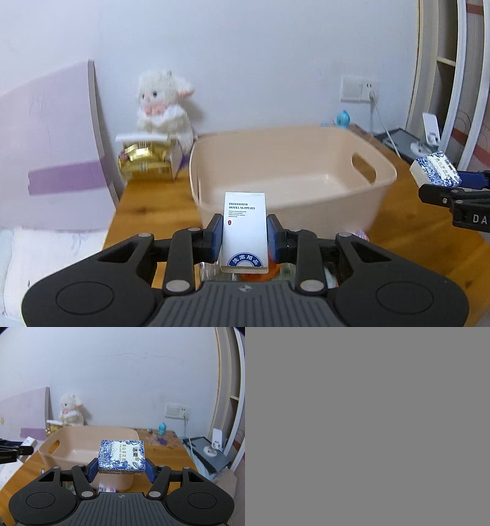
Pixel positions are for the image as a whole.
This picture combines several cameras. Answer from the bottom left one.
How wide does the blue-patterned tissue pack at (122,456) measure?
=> Approximately 5.6 centimeters.
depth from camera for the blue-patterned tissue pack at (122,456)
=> The blue-patterned tissue pack at (122,456) sits about 13.4 centimeters away.
